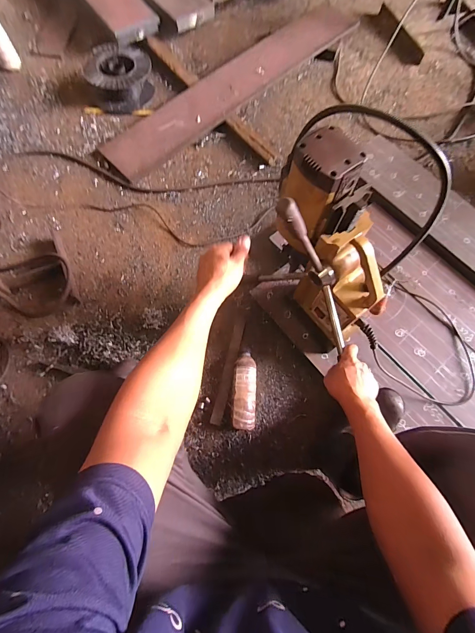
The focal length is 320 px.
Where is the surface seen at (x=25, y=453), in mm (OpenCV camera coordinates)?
(-592, 383, 883)

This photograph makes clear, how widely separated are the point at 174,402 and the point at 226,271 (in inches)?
9.38

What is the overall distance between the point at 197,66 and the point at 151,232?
94.2 centimetres

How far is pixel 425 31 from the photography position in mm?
1524

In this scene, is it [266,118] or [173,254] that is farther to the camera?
[266,118]

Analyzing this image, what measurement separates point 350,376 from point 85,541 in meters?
0.465

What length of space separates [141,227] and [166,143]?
0.391m

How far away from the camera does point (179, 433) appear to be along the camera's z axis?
35.4cm

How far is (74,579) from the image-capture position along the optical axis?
0.627 ft

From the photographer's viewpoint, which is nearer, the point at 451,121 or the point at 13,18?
the point at 451,121

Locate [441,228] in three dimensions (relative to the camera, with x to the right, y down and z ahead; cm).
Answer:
(67.2, -29.1, 103.9)

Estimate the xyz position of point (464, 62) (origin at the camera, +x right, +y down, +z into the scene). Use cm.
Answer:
(106.5, -119.1, 148.2)

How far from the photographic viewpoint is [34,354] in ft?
3.120

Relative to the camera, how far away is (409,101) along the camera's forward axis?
4.547 ft

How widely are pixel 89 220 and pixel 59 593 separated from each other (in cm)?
115.7

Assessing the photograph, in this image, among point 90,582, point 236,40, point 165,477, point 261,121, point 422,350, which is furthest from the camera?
point 236,40

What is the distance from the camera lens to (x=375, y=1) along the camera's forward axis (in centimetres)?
170.2

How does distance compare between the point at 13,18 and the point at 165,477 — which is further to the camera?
the point at 13,18

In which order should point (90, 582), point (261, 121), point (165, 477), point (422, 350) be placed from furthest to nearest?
point (261, 121) > point (422, 350) > point (165, 477) > point (90, 582)

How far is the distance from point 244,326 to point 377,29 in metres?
1.642

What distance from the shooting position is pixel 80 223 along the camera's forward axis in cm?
112.7

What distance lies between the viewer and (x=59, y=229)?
43.66 inches

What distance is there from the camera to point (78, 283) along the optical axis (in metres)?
1.032
